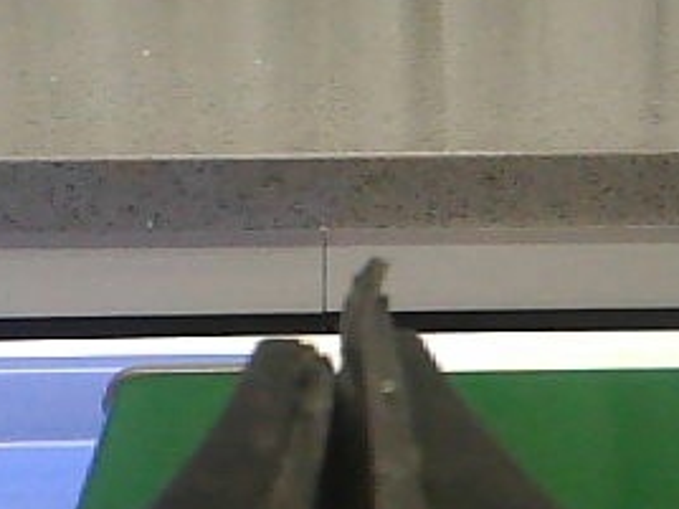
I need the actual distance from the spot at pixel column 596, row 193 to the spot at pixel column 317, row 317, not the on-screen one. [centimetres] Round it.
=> Just about 15 centimetres.
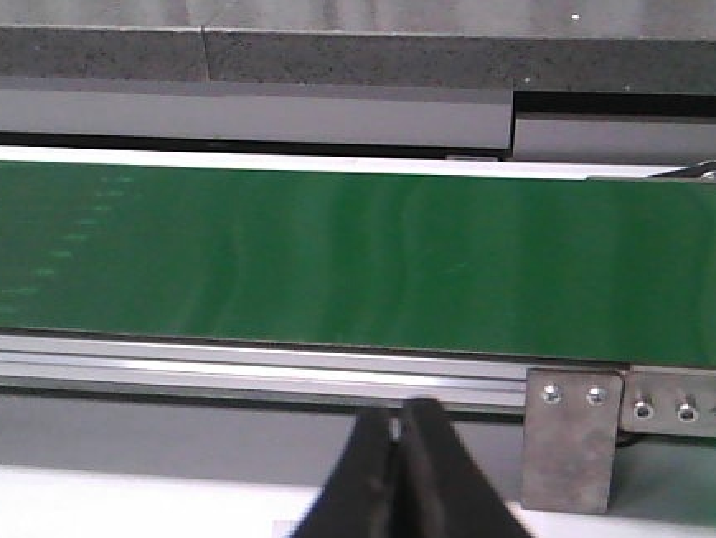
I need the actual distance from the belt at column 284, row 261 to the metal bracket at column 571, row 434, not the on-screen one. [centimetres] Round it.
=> Just about 14 centimetres.
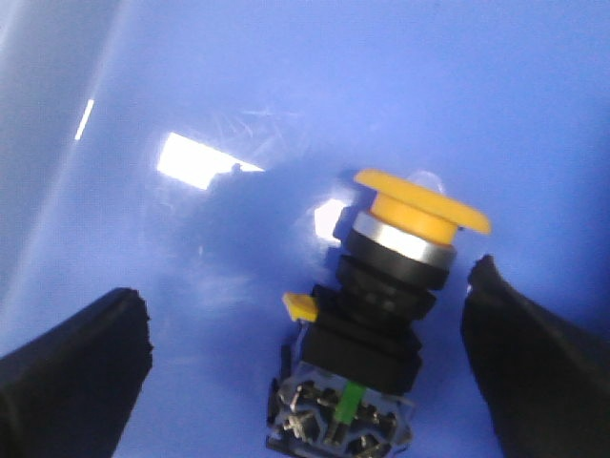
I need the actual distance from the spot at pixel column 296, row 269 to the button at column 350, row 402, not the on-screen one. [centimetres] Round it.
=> Just about 4 centimetres.
